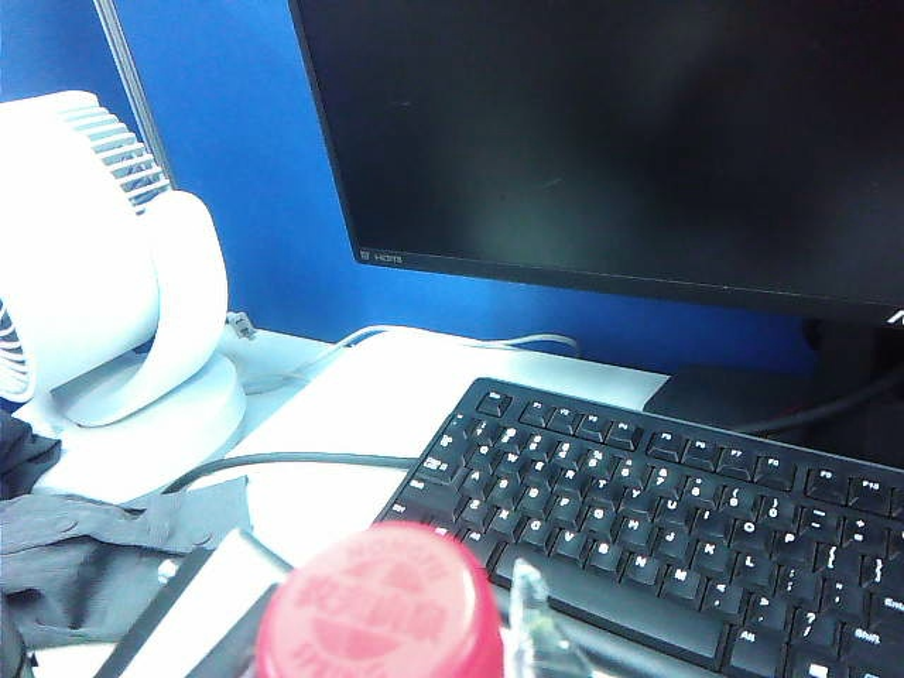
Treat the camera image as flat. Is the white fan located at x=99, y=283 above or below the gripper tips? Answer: The white fan located at x=99, y=283 appears above the gripper tips in the camera image.
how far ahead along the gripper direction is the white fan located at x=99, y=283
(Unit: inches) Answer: I'd say 12.8 in.
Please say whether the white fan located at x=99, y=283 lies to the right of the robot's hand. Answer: no
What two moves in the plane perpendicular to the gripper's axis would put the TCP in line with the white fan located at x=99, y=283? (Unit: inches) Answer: Move 9.5 in to the left and 4.5 in down.
